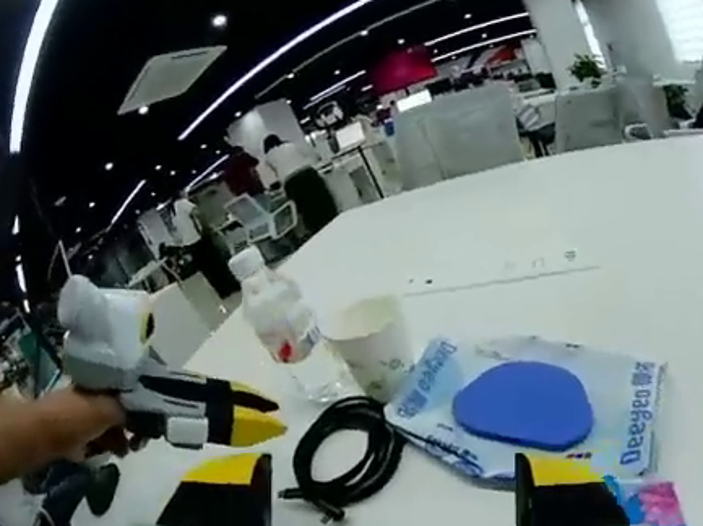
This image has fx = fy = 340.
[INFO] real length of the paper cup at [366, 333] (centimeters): 8.7
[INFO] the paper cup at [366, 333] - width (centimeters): 6.2
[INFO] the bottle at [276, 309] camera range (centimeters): 32.1
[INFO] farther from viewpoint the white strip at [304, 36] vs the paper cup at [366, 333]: white strip
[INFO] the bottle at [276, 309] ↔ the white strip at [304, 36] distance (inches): 177.7
